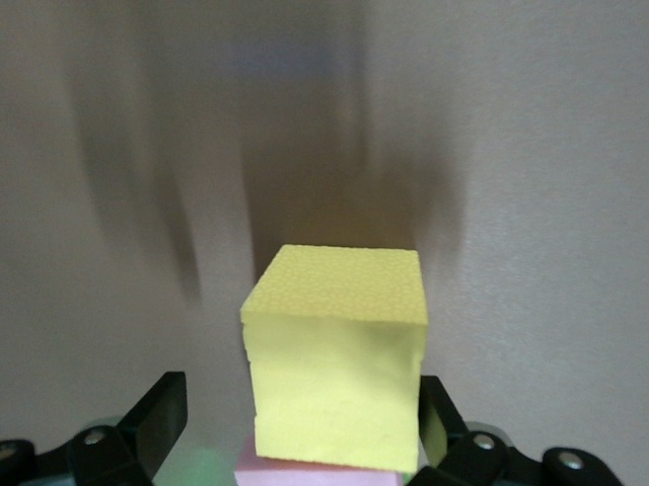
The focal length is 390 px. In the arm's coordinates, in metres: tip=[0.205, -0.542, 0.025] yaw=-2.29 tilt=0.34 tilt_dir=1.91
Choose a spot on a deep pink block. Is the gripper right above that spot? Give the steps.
Deep pink block: at (256, 471)
Spot straight below the gripper: (302, 395)
Error right in the picture ≈ -0.010 m
Error up in the picture ≈ -0.008 m
Picture right, in the arm's axes = (cos(yaw), sin(yaw)) = (cos(-2.29), sin(-2.29)) = (-0.659, -0.752)
Picture up, in the arm's axes = (-sin(yaw), cos(yaw)) = (0.752, -0.659)
Move = error right × picture right + error up × picture up = -0.010 × (-0.659, -0.752) + (-0.008) × (0.752, -0.659) = (0.001, 0.013) m
Goal = tip + move = (0.205, -0.542) + (0.001, 0.013) = (0.206, -0.529) m
Distance to move = √(0.001² + 0.013²) = 0.013 m
Lined up (within 0.02 m)? 0.013 < 0.02, so yes
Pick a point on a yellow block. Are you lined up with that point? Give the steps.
Yellow block: at (335, 318)
Spot straight below the gripper: (302, 395)
Error right in the picture ≈ 0.017 m
Error up in the picture ≈ 0.055 m
Picture right, in the arm's axes = (cos(yaw), sin(yaw)) = (cos(-2.29), sin(-2.29)) = (-0.659, -0.752)
Picture up, in the arm's axes = (-sin(yaw), cos(yaw)) = (0.752, -0.659)
Move = error right × picture right + error up × picture up = 0.017 × (-0.659, -0.752) + 0.055 × (0.752, -0.659) = (0.030, -0.049) m
Goal = tip + move = (0.205, -0.542) + (0.030, -0.049) = (0.235, -0.591) m
Distance to move = √(0.030² + (-0.049)²) = 0.057 m
Lined up (within 0.02 m)? 0.057 ≥ 0.02, so no
